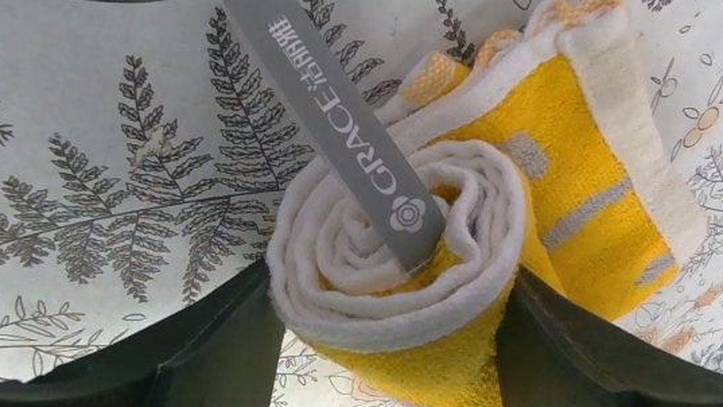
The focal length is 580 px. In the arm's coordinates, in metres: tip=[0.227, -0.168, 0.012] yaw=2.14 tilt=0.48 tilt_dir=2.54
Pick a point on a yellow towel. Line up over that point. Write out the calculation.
Yellow towel: at (525, 135)
Going straight down, the gripper lands at: (385, 263)
Offset right in the image ≈ 0.033 m
Offset up in the image ≈ 0.033 m
Image right, in the arm's axes = (cos(yaw), sin(yaw)) = (cos(2.14), sin(2.14)) = (-0.539, 0.842)
Image up, in the arm's axes = (-sin(yaw), cos(yaw)) = (-0.842, -0.539)
Move = offset right · image right + offset up · image up = 0.033 · (-0.539, 0.842) + 0.033 · (-0.842, -0.539) = (-0.046, 0.010) m
New position = tip + move = (0.227, -0.168) + (-0.046, 0.010) = (0.181, -0.158) m
Length of the move = √((-0.046)² + 0.010²) = 0.047 m
Lined up to begin with (within 0.02 m)? 0.047 ≥ 0.02, so no
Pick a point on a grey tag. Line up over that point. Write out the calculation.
Grey tag: at (358, 148)
Going straight down, the gripper lands at: (385, 263)
Offset right in the image ≈ -0.010 m
Offset up in the image ≈ 0.046 m
Image right, in the arm's axes = (cos(yaw), sin(yaw)) = (cos(2.14), sin(2.14)) = (-0.539, 0.842)
Image up, in the arm's axes = (-sin(yaw), cos(yaw)) = (-0.842, -0.539)
Move = offset right · image right + offset up · image up = -0.010 · (-0.539, 0.842) + 0.046 · (-0.842, -0.539) = (-0.033, -0.033) m
New position = tip + move = (0.227, -0.168) + (-0.033, -0.033) = (0.194, -0.201) m
Length of the move = √((-0.033)² + (-0.033)²) = 0.047 m
Lined up to begin with (within 0.02 m)? 0.047 ≥ 0.02, so no
